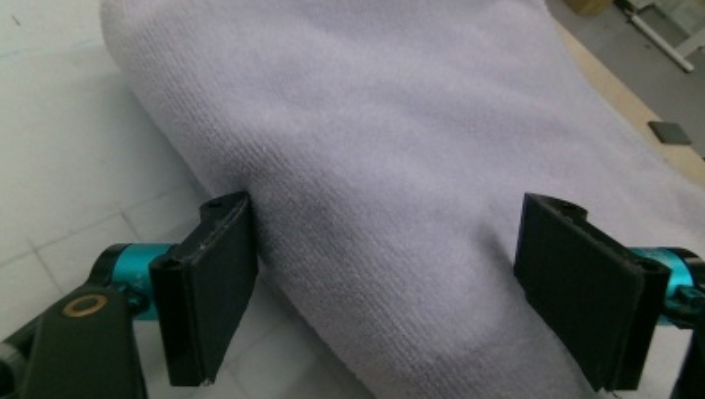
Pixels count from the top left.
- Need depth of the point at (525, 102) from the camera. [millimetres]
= 136
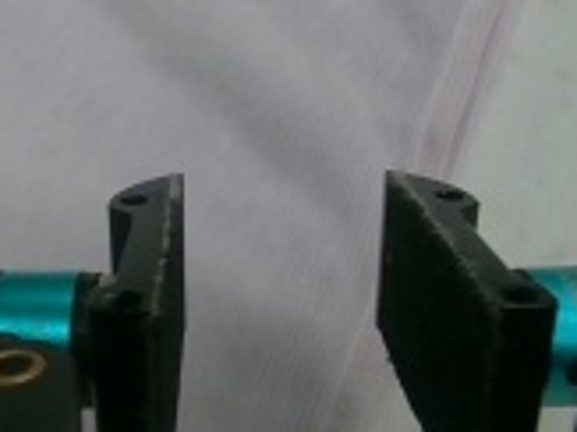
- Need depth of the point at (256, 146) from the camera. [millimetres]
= 161
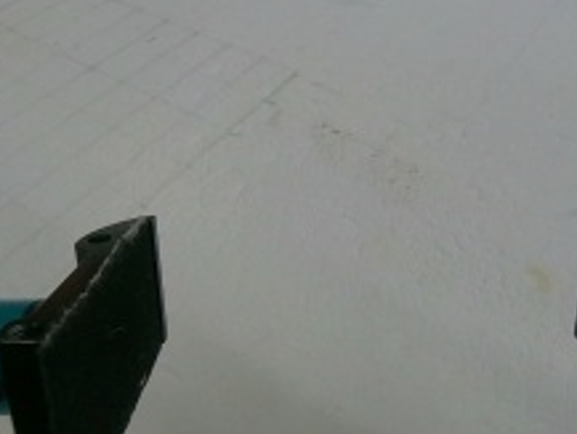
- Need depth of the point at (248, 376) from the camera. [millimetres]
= 159
